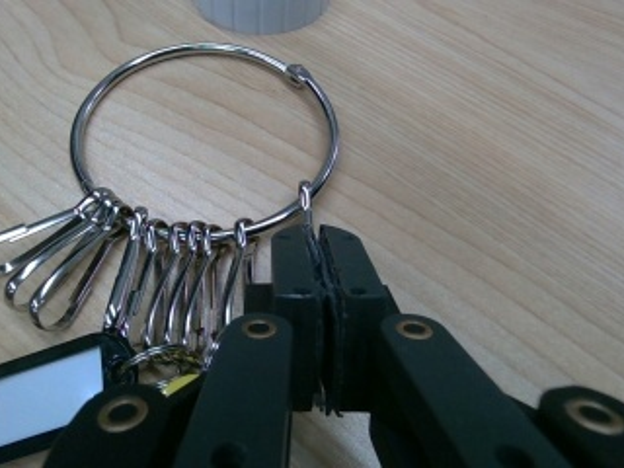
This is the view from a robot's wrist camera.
The camera is separated from the point at <34, 272> by 0.111 m.
In terms of distance to the camera, between the point at <580, 149> and the point at <137, 428> the larger belongs to the point at <580, 149>.
From the viewpoint of this photo, the point at <139, 326> is 0.091 m away.
The depth of the point at <73, 211> is 0.118 m.
The z-distance from the camera to the point at <488, 273> is 0.125 m.
The point at <381, 117> has a depth from the camera of 0.152 m.
